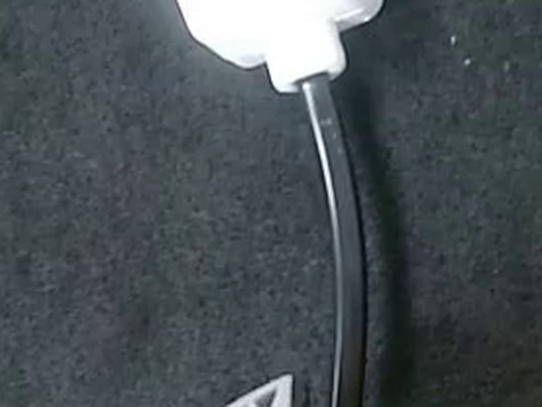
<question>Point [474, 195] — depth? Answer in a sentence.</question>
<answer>The depth is 13.5 centimetres.</answer>
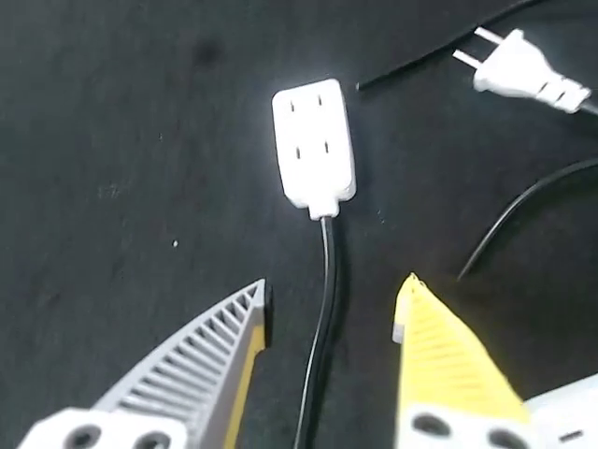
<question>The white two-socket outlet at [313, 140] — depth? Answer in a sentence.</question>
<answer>The depth is 17.3 centimetres.</answer>
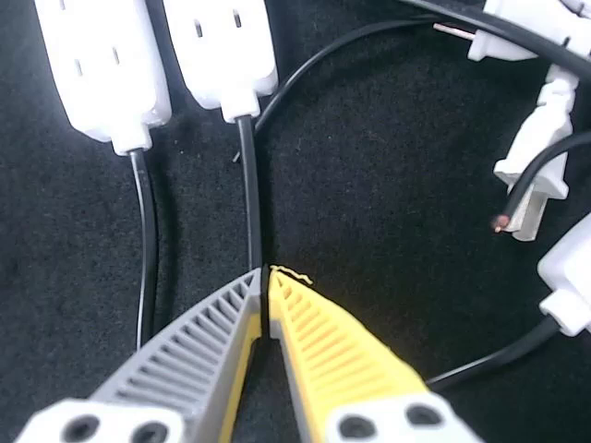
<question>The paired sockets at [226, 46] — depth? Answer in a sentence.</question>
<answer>The depth is 12.4 centimetres.</answer>
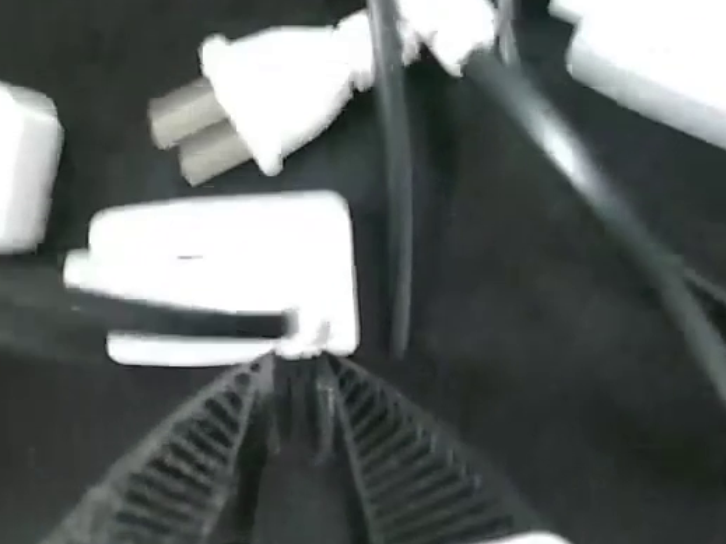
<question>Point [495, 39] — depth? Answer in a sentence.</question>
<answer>The depth is 11.1 centimetres.</answer>
